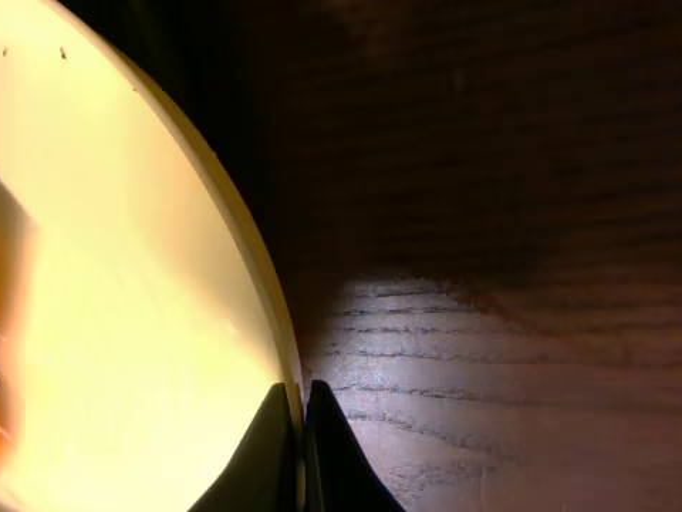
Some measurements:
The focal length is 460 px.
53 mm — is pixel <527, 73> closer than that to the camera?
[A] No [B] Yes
A
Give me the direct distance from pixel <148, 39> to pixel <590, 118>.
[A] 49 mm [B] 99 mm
B
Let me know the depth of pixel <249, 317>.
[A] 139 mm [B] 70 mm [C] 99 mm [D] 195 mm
C
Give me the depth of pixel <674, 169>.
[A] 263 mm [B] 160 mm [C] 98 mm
C
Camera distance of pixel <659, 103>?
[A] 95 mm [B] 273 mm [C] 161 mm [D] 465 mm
A
